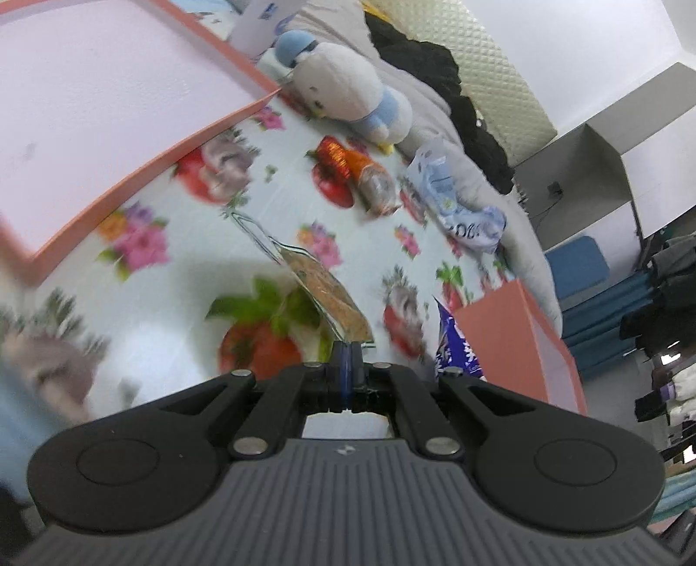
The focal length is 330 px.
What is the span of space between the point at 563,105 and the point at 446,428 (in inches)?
91.47

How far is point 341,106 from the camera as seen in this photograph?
407 millimetres

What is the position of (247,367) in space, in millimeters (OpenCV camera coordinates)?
(-65, 62, 200)

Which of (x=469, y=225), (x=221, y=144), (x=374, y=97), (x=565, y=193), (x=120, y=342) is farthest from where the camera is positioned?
(x=565, y=193)

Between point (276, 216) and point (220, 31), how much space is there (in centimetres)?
36.3

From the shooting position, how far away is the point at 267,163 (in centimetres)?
31.8

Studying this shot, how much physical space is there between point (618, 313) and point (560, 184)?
1075 millimetres

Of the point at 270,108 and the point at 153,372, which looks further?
the point at 270,108

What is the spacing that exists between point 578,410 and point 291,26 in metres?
0.865

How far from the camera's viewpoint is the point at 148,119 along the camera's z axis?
0.221m

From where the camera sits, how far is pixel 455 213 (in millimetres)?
593

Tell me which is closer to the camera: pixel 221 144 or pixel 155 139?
pixel 155 139

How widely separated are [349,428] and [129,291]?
18.4cm

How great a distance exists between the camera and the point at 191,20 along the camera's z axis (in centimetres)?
29.1

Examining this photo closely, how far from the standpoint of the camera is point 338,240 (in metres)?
0.342

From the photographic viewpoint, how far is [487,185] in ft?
2.485

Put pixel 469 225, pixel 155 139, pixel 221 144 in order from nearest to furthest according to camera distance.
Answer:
pixel 155 139
pixel 221 144
pixel 469 225

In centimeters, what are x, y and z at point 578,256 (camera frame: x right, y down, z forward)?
(139.7, -10.1, 160.0)

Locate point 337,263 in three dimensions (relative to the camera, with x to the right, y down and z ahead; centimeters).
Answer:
(-1.0, -1.0, 32.4)

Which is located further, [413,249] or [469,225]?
[469,225]

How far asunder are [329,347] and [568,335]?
254.0 cm

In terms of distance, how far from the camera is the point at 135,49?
23.4cm

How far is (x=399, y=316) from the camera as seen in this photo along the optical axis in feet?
1.182
